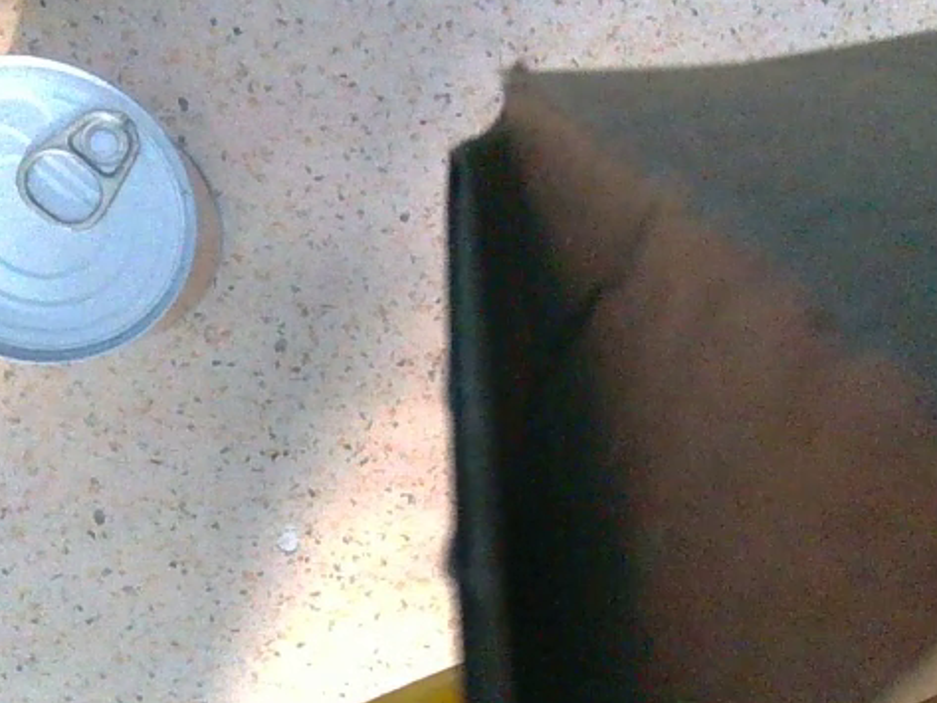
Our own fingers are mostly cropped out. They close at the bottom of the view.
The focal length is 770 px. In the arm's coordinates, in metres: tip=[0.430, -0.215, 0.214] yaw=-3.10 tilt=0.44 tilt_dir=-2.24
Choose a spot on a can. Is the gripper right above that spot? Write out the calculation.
Can: at (50, 230)
Going straight down, the gripper lands at: (363, 438)
Gap right in the picture ~ -0.083 m
Gap up in the picture ~ 0.067 m
Picture right, in the arm's axes = (cos(yaw), sin(yaw)) = (cos(-3.10), sin(-3.10)) = (-0.999, -0.042)
Picture up, in the arm's axes = (-sin(yaw), cos(yaw)) = (0.042, -0.999)
Move = gap right * picture right + gap up * picture up = -0.083 * (-0.999, -0.042) + 0.067 * (0.042, -0.999) = (0.086, -0.063) m
Goal = tip + move = (0.430, -0.215) + (0.086, -0.063) = (0.516, -0.278) m
Length of the move = sqrt(0.086**2 + (-0.063)**2) = 0.107 m
Lined up (within 0.02 m)? 0.107 >= 0.02, so no
